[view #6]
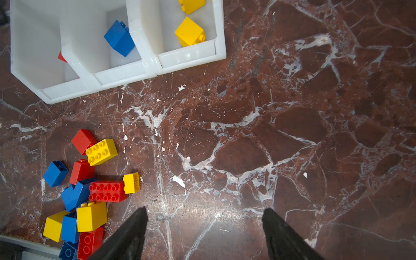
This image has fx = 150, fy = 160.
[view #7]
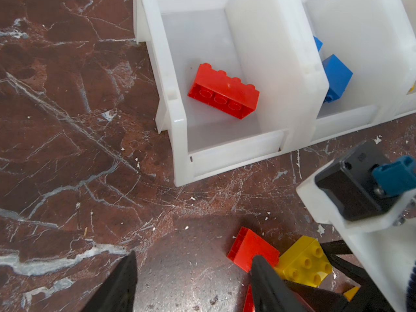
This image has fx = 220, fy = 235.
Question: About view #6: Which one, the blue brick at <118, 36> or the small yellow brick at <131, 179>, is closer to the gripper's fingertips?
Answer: The small yellow brick.

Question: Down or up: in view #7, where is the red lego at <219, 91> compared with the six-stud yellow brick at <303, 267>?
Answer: Up.

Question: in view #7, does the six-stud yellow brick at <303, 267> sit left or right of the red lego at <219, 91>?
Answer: Right.

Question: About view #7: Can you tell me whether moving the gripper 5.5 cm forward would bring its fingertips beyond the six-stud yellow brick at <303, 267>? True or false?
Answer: False.

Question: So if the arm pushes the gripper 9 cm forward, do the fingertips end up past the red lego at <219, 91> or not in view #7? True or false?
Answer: False.

